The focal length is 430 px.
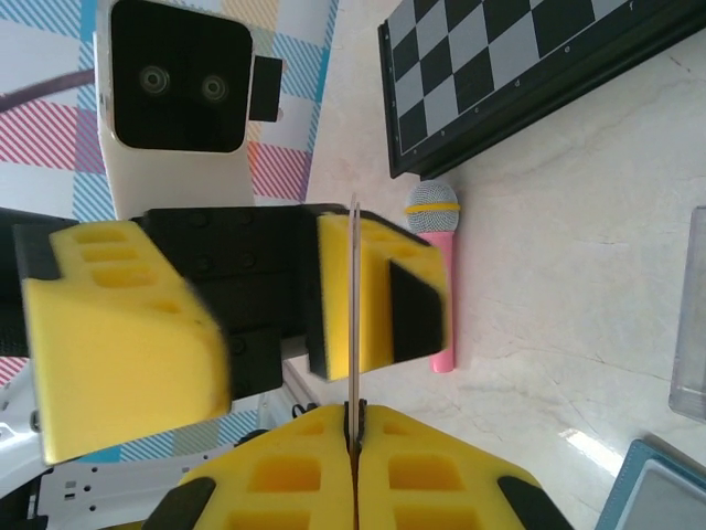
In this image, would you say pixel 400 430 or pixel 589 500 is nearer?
pixel 400 430

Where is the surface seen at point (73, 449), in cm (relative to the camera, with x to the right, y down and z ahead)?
(-4.9, 3.3, 7.6)

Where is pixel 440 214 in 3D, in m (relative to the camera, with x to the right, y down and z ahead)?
(0.083, -0.046, 0.387)

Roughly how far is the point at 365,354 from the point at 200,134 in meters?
0.092

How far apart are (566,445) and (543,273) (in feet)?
0.413

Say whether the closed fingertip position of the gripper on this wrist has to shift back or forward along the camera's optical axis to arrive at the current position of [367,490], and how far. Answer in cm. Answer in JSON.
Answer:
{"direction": "back", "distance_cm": 3.3}

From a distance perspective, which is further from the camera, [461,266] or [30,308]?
[461,266]

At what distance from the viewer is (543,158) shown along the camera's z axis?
1.106 ft

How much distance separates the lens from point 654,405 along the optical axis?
0.860 ft

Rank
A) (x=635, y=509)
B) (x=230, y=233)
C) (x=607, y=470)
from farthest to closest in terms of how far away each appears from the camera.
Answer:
(x=607, y=470)
(x=635, y=509)
(x=230, y=233)

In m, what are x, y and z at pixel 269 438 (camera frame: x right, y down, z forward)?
(-0.013, 0.030, 0.074)

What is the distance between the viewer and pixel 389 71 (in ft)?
1.498

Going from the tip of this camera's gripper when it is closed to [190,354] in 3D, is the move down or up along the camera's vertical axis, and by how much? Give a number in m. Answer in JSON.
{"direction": "up", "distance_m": 0.020}

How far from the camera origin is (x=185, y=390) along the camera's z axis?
73 millimetres

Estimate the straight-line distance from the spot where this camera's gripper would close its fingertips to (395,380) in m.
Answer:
0.413

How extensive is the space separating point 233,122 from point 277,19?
2.095ft

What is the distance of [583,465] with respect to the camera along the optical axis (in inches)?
11.75

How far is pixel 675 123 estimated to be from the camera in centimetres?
25.9

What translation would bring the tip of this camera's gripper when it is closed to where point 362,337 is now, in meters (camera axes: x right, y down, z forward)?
(0.003, -0.014, 0.035)

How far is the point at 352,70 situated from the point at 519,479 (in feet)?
2.070

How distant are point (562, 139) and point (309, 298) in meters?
0.263

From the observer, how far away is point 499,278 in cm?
37.0

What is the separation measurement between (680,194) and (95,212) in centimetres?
68.9

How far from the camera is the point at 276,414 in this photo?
2.585ft

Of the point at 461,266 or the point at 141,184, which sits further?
the point at 461,266

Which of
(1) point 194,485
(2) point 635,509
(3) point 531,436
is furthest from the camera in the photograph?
(3) point 531,436

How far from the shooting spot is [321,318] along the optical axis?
0.153 meters
